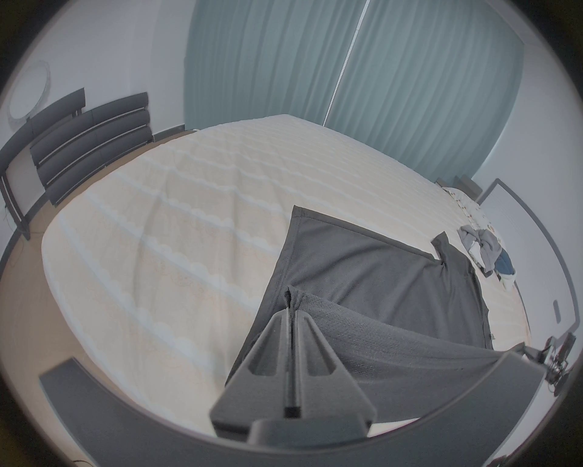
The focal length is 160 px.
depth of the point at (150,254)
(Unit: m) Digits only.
0.157
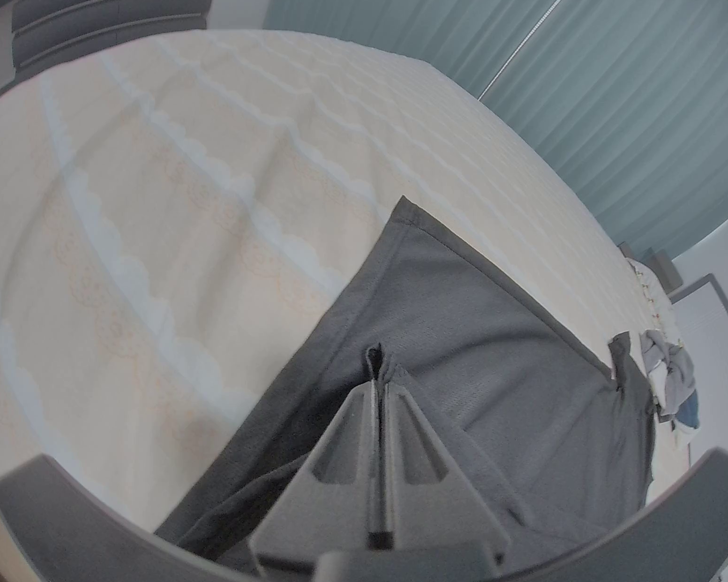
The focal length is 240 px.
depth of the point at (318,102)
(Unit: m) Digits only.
0.218
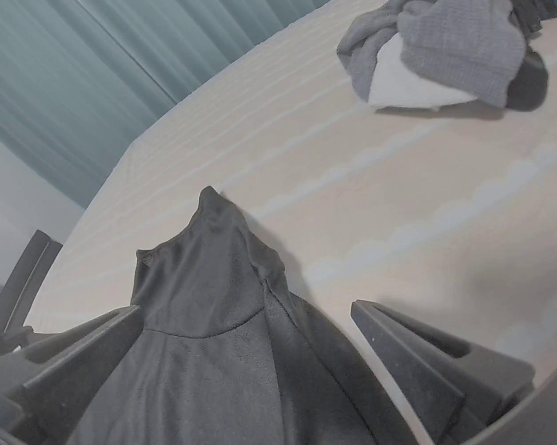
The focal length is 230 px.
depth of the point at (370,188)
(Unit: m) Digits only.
0.165
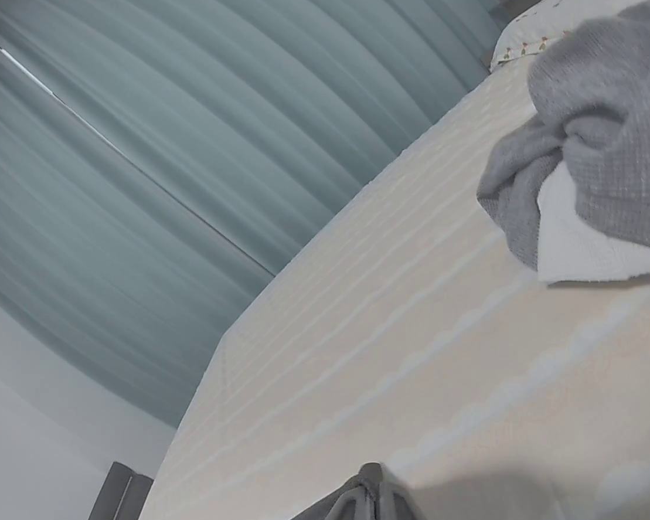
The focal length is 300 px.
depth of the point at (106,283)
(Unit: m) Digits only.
1.553
